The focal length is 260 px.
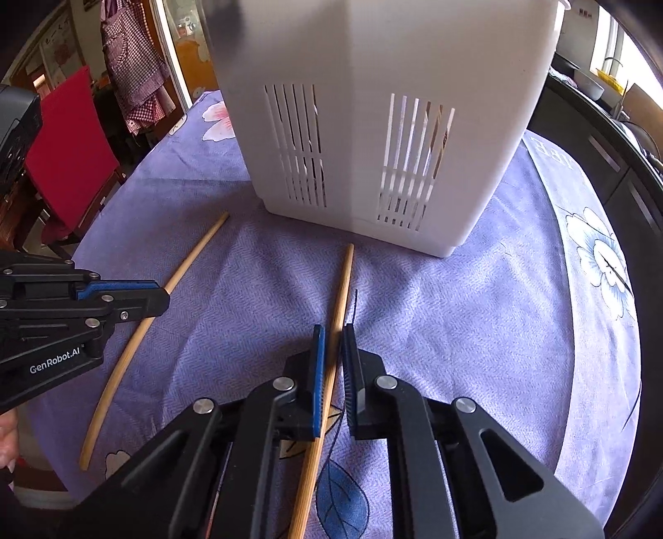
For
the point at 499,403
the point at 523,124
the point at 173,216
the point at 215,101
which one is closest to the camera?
the point at 523,124

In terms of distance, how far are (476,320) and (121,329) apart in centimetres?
23.1

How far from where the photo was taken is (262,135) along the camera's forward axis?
11.0 centimetres

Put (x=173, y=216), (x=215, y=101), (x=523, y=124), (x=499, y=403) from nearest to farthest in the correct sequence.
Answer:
(x=523, y=124) < (x=499, y=403) < (x=173, y=216) < (x=215, y=101)

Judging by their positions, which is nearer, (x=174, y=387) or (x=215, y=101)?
(x=174, y=387)

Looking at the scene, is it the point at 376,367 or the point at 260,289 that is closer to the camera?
the point at 376,367

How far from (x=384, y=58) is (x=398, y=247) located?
0.110 metres

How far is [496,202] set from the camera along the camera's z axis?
0.172 meters

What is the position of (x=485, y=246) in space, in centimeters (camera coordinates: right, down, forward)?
(10.7, -1.9, 15.1)

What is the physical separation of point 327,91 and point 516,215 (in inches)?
7.01

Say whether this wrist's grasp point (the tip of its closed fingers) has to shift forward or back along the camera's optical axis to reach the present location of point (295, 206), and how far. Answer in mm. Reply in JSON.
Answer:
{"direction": "forward", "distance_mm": 24}

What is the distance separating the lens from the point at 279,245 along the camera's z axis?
0.520 feet

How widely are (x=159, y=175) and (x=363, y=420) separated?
286 millimetres

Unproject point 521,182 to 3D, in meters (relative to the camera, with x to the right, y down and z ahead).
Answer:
(0.190, -0.090, 0.187)

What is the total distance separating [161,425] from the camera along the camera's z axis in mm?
103

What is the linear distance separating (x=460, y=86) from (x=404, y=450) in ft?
0.354

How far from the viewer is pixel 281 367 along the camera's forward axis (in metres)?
0.122

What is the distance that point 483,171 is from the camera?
83mm

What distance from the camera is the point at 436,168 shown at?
9.3 centimetres

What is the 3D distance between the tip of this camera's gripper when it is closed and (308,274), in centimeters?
4.2

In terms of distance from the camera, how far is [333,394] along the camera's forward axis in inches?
4.51

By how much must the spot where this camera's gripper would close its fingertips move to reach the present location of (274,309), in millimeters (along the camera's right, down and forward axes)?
(-31, -17, 8)

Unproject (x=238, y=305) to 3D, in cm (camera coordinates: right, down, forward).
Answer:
(-5.2, 1.8, 14.0)

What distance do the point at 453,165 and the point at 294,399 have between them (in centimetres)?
10.6

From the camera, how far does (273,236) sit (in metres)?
0.162

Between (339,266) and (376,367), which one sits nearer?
(376,367)

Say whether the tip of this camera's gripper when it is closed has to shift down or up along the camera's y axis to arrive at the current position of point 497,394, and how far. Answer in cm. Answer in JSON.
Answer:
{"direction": "down", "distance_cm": 2.9}
